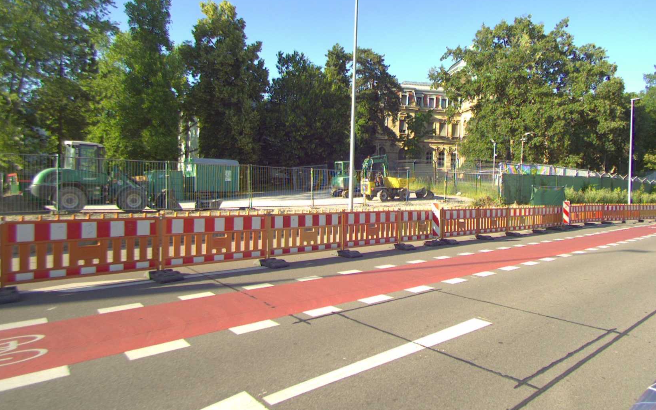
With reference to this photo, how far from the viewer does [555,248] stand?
10648mm

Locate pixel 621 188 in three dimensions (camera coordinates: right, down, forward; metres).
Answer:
(24.25, -1.26, 29.16)

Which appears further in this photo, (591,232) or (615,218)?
(615,218)

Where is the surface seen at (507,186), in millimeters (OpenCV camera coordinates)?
(12709, -1156, 24842)

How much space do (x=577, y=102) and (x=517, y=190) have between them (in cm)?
2554

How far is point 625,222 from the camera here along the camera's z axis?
20058 mm

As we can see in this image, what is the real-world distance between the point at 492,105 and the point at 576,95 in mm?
9123

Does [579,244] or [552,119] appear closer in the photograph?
[579,244]

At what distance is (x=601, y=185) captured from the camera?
105 feet

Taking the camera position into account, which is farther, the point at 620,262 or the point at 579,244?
the point at 579,244

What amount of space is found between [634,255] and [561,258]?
7.54 ft

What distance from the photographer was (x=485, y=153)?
55.5 metres

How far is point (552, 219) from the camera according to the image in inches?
684

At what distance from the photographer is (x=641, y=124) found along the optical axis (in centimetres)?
4444

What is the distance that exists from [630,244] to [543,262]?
560 cm

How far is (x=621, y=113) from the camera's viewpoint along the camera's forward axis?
40206 mm

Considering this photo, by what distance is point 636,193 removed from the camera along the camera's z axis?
3006cm

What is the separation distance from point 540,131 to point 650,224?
25.5 meters

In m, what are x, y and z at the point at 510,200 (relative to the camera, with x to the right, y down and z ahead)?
(11.53, -0.29, 22.23)

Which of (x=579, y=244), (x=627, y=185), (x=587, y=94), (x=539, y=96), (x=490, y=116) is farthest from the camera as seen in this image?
(x=490, y=116)

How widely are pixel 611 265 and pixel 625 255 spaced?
1.74 meters

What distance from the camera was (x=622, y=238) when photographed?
43.5 ft

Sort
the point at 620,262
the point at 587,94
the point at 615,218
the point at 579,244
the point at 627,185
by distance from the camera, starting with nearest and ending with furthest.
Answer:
the point at 620,262, the point at 579,244, the point at 615,218, the point at 627,185, the point at 587,94
